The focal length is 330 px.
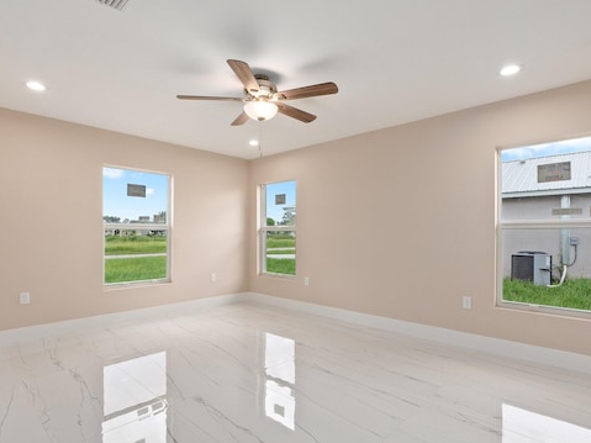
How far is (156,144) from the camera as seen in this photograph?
4.94m

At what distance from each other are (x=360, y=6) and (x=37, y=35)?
220 cm

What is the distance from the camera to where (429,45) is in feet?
8.10

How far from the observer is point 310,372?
292cm

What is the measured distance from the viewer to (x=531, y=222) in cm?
331

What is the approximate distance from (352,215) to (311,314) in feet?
5.42

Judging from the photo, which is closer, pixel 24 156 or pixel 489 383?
pixel 489 383

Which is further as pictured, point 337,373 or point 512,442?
point 337,373

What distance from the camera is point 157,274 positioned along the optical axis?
5045 mm

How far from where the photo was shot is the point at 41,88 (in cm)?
321

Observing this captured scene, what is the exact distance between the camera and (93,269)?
4.30 meters

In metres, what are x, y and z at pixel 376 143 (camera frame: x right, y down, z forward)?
(1.08, -1.02, 4.45)

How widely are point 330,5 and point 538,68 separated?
6.29ft

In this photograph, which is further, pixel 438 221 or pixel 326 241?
pixel 326 241

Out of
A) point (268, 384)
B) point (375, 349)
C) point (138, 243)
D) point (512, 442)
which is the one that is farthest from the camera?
point (138, 243)

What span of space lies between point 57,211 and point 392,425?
4.26 m

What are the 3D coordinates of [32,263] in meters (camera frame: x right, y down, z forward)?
(-3.02, 0.49, 3.85)

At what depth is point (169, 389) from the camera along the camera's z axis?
2.58 m

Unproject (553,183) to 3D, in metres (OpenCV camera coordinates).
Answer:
(2.51, -0.36, 3.23)

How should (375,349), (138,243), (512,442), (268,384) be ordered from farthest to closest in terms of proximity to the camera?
(138,243) → (375,349) → (268,384) → (512,442)

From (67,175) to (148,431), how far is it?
340 centimetres

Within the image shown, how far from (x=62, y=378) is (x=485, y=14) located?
4.13 meters

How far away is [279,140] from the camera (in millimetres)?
4933
